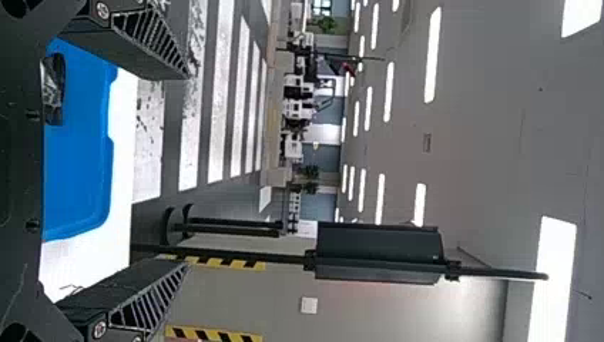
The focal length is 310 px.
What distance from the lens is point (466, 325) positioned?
242.5 cm

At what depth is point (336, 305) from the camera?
8.050 ft

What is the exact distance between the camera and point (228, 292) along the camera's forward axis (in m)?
2.471

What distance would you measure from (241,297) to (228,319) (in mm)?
215

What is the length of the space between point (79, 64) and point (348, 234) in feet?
5.100

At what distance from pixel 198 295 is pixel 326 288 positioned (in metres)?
1.035

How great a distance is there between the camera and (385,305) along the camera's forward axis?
8.019 feet

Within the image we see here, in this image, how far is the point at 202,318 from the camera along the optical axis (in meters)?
2.472

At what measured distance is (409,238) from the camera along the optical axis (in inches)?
68.72

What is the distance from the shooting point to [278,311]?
245.9 cm

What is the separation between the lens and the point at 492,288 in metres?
2.434

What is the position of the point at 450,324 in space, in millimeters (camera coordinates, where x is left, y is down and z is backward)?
(-1176, 1230, -2425)

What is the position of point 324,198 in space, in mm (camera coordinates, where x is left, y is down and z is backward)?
(-719, 990, -10384)

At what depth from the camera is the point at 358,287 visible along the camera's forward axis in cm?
244.6

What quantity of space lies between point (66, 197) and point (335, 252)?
4.778 ft

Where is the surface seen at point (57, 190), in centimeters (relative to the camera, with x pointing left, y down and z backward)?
(32.7, 2.8, -40.7)
